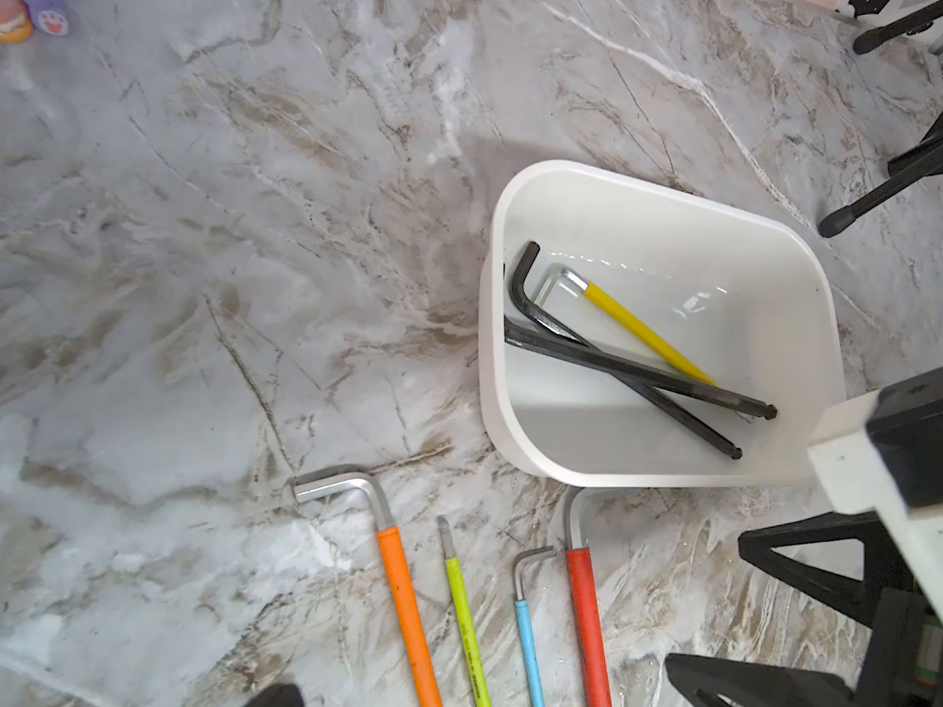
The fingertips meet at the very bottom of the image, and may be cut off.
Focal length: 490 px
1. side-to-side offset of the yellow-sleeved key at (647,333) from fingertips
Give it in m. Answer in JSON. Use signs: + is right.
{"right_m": 0.07}
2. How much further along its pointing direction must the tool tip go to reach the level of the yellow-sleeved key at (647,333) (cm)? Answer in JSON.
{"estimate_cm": 26}
